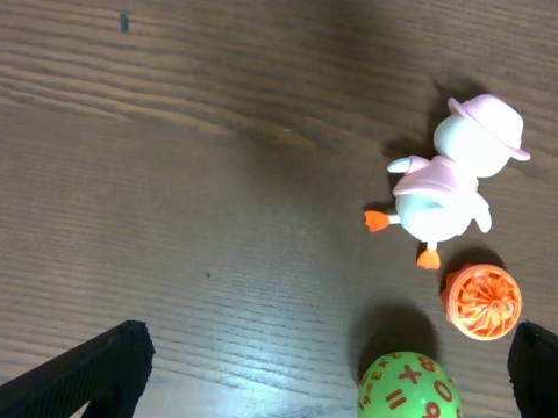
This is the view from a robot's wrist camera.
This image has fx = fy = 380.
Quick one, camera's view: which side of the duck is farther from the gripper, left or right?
Right.
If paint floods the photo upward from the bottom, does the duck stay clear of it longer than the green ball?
Yes.
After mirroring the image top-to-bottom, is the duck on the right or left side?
Right.
